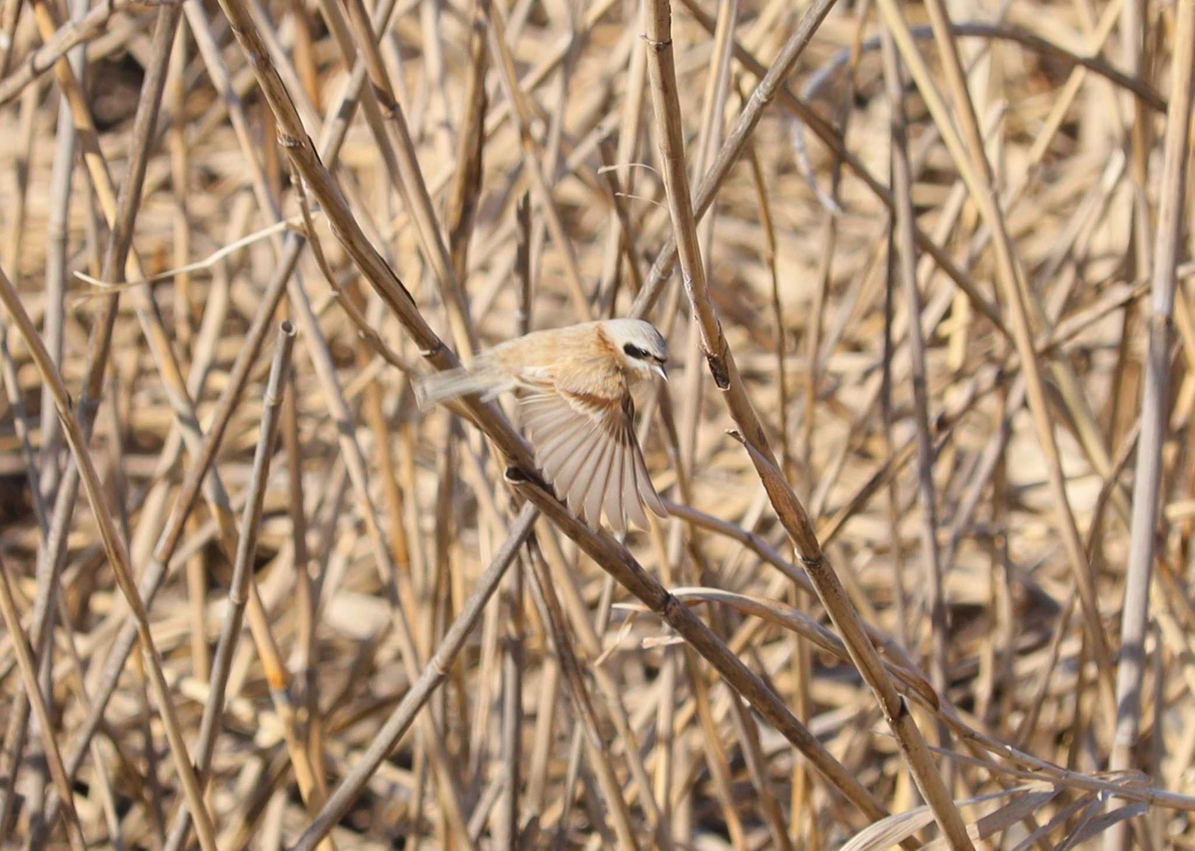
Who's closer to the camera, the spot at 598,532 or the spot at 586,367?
Pretty sure it's the spot at 598,532.

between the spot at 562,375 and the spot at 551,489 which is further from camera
the spot at 562,375

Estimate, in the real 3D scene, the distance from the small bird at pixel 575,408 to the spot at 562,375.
0.038 m

